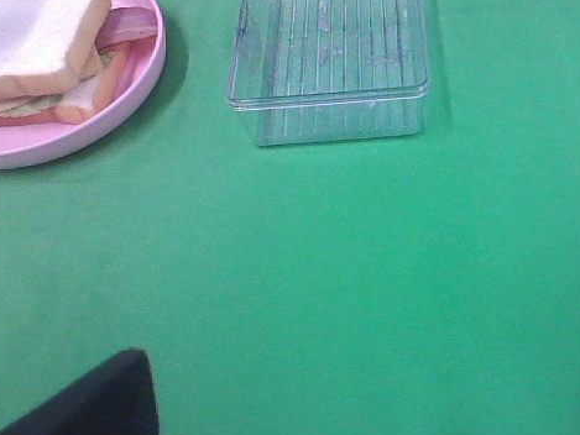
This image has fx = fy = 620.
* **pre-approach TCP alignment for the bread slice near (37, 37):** Left: 23.7cm, up: 3.6cm.
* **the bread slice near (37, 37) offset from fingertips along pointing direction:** 37.2cm.
